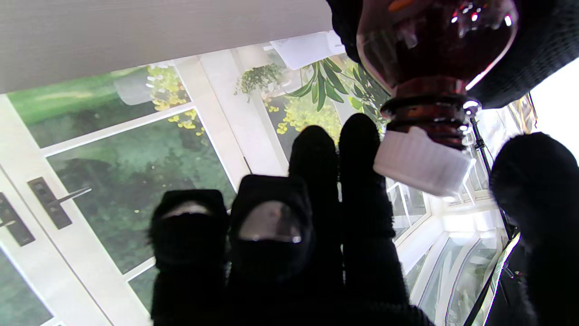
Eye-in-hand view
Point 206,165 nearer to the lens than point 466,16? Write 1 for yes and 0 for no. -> 0
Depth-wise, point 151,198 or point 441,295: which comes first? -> point 151,198
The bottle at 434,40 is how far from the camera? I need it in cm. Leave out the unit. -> 7.9
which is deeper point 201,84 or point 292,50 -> point 292,50
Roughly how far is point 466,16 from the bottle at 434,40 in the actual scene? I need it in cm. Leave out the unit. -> 1.1
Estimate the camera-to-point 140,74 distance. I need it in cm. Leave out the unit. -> 39.9
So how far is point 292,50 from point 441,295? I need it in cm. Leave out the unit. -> 97.4
